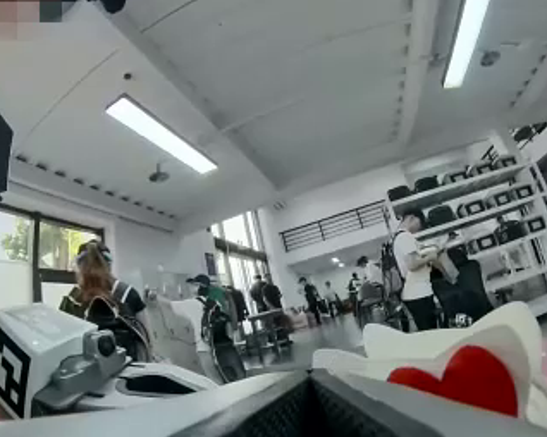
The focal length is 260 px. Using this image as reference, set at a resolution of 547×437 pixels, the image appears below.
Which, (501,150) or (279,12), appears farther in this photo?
(501,150)

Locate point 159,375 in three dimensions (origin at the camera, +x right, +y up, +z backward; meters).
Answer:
(-0.100, -0.129, -0.191)

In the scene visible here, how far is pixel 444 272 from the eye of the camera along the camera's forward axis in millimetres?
2021

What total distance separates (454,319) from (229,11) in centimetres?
295.9

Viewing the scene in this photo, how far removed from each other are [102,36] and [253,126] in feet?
5.329

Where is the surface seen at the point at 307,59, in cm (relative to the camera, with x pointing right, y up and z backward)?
(25.3, 136.0, -204.3)

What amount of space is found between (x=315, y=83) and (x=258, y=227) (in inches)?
130.07

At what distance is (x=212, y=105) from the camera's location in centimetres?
234.8

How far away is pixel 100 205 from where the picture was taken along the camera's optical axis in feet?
10.106

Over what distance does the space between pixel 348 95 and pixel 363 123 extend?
59.9 cm

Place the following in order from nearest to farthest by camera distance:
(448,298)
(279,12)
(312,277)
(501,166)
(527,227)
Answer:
(279,12)
(448,298)
(527,227)
(501,166)
(312,277)

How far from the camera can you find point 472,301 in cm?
179.2

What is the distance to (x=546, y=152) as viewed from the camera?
3.380 meters

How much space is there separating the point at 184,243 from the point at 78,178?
2.194 meters

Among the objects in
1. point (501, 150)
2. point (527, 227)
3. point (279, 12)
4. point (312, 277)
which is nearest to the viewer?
point (279, 12)

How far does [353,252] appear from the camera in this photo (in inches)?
185.17

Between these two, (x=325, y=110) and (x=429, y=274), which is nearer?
(x=429, y=274)

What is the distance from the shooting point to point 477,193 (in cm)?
276.5

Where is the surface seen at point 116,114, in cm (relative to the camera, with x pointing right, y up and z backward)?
(-112.0, 74.1, -169.3)

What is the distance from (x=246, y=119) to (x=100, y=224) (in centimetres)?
242.9

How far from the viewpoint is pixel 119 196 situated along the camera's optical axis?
11.023 feet

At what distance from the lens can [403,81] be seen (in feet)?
7.850

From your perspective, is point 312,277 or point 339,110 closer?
point 339,110
